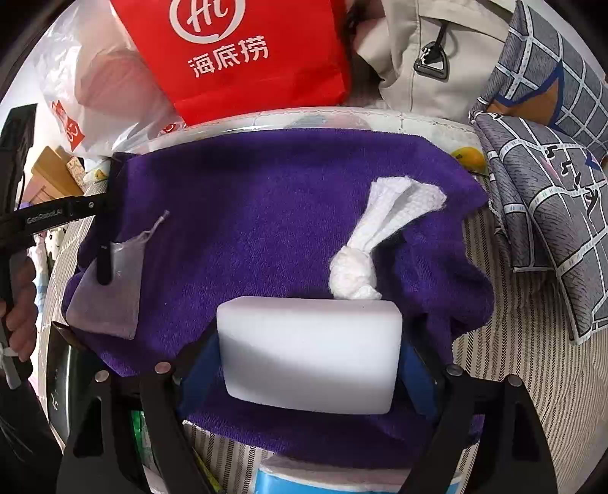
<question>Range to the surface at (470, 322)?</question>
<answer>3.5 in</answer>
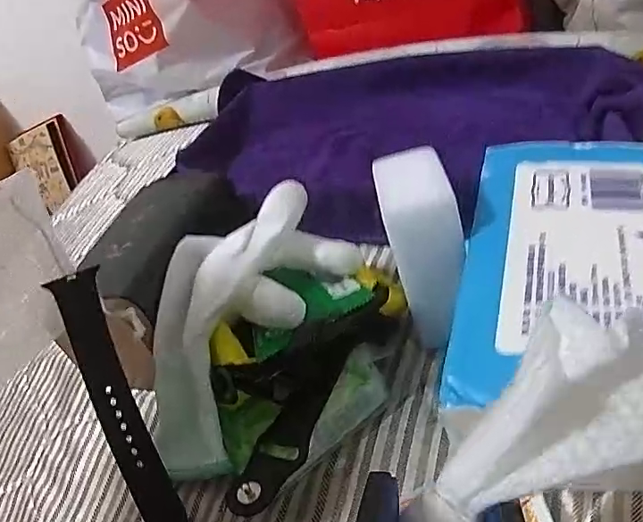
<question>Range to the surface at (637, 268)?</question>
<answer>6.7 in</answer>
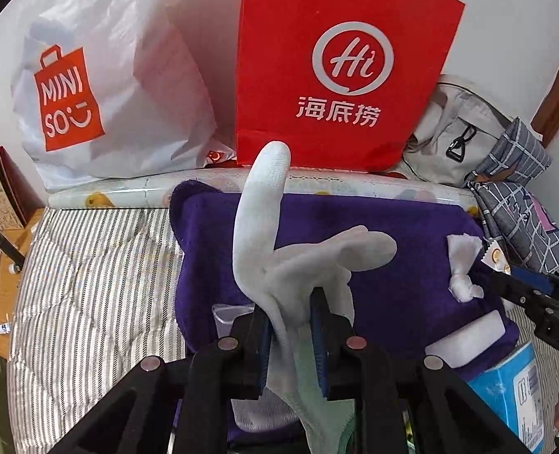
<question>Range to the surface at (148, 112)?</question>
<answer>7.3 in</answer>
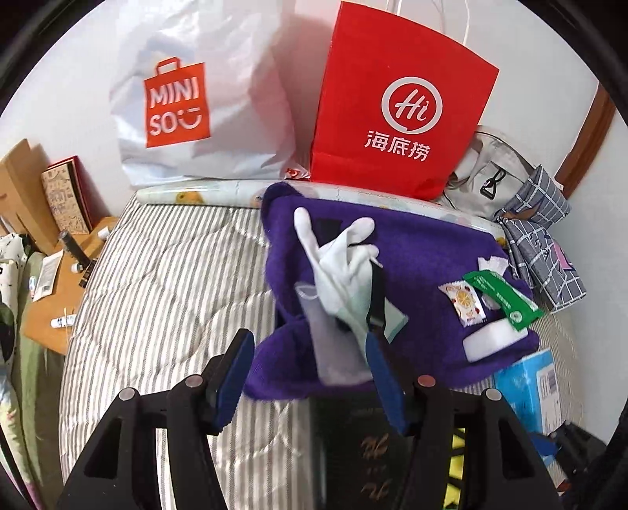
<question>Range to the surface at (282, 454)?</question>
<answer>6.2 in</answer>
